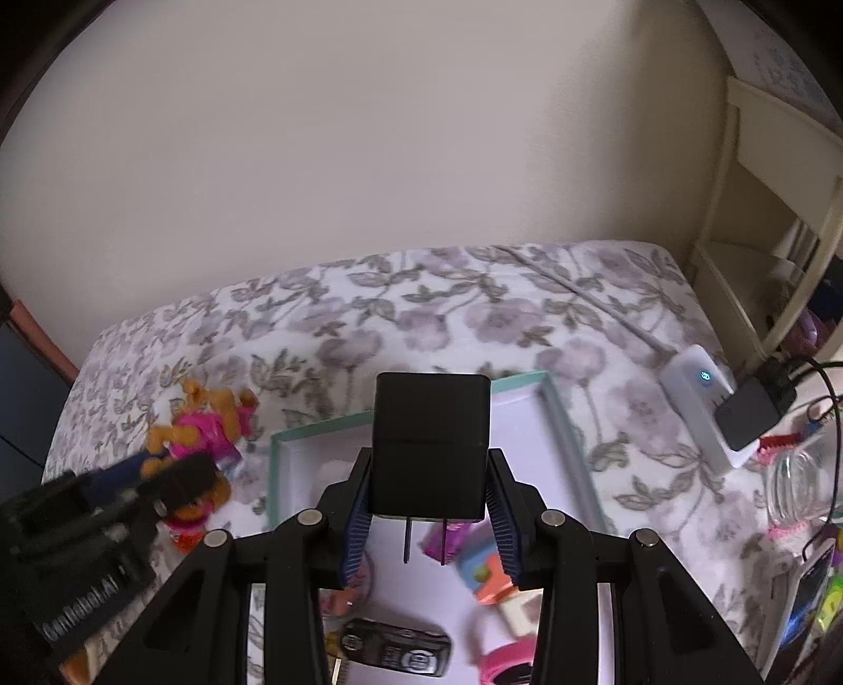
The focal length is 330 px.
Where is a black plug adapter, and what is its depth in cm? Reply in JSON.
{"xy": [429, 446], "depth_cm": 10.4}
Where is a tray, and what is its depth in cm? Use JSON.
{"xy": [571, 459], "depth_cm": 21.7}
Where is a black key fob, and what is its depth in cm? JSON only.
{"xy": [395, 648], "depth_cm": 14.0}
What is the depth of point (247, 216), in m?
0.375
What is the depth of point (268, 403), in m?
0.304
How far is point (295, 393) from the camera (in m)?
0.304
